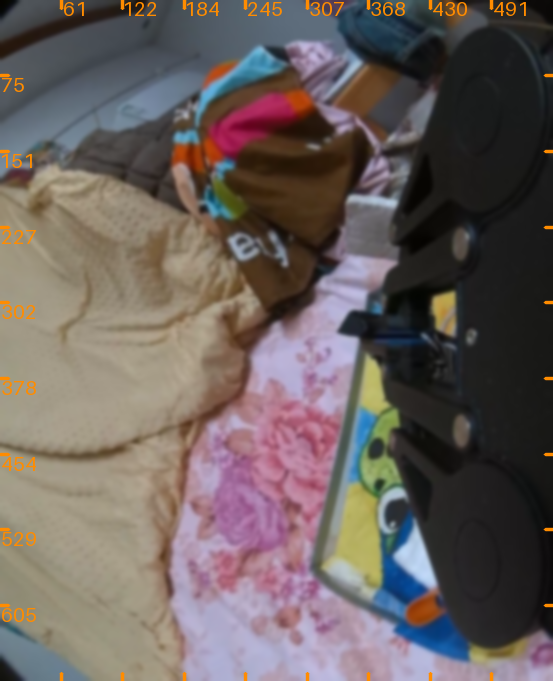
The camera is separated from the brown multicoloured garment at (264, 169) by 43.8 centimeters.
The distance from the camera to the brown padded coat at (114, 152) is 55.3 centimeters.
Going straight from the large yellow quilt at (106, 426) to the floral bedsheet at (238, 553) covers 35.5 centimeters.
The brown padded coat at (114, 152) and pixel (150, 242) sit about 26.8 centimeters from each other.
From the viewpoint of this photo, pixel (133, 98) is 111.1 centimeters away.
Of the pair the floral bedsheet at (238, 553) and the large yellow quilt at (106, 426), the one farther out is the large yellow quilt.
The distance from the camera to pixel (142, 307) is 66.1 centimeters.
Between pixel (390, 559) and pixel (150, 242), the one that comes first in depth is pixel (390, 559).
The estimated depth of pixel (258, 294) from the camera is 49.0 centimeters.
